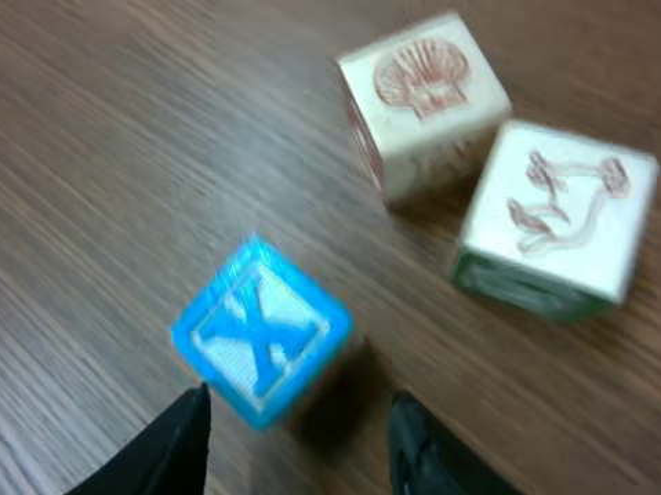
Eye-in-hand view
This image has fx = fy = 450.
Q: Please say distance from gripper finger tip until the horse cube at <549, 239>.
A: approx. 62 millimeters
Q: How far must the jaws travel forward to reach the level of the shell drawing at <421, 73>?
A: approx. 38 millimeters
Q: What lateral correction lines the TCP up with the blue-faced cube at <262, 330>?
A: left: 7 millimeters
Q: How much do I need to move up or down, in my own frame, to center the gripper on the blue-faced cube at <262, 330>?
A: up: 17 millimeters
Q: To center the shell drawing at <421, 73> on the gripper's axis, what sideways and vertical motion is required?
A: right: 28 millimeters, up: 65 millimeters
